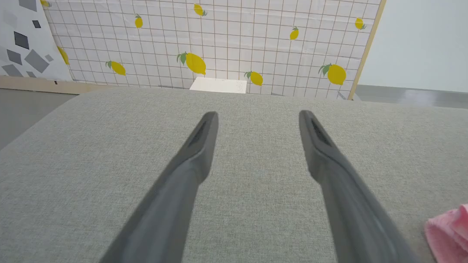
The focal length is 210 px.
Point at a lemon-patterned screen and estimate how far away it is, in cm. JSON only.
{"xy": [233, 19], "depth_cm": 77.1}
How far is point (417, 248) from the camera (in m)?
0.171
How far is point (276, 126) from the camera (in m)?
0.303
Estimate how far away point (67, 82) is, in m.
0.943
